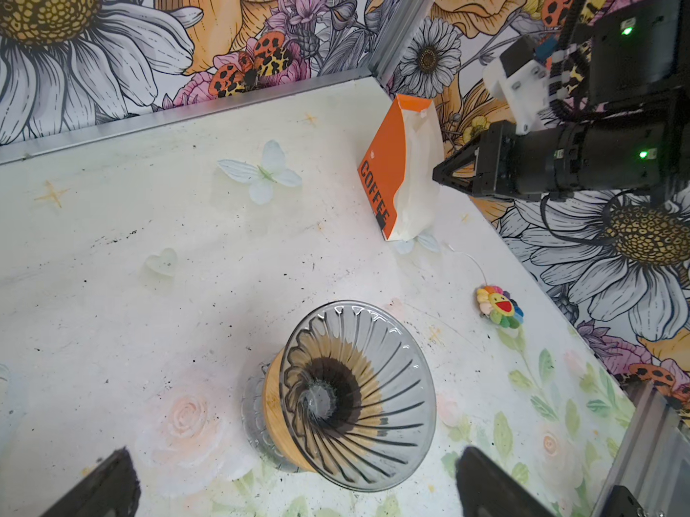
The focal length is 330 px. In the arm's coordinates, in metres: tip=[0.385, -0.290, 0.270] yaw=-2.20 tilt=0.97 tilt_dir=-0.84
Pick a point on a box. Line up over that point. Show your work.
Box: pixel (386, 167)
Going straight down, the gripper lands at: (215, 466)
Offset right in the image ≈ 0.189 m
Offset up in the image ≈ 0.342 m
Image right, in the arm's axes = (cos(yaw), sin(yaw)) = (cos(-2.20), sin(-2.20)) = (-0.589, -0.808)
Image up, in the arm's axes = (-sin(yaw), cos(yaw)) = (0.808, -0.589)
Move = offset right * image right + offset up * image up = 0.189 * (-0.589, -0.808) + 0.342 * (0.808, -0.589) = (0.165, -0.354) m
Goal = tip + move = (0.385, -0.290) + (0.165, -0.354) = (0.550, -0.644) m
Distance to move = sqrt(0.165^2 + (-0.354)^2) = 0.391 m
Lined up before moving (within 0.02 m)? 0.391 >= 0.02, so no
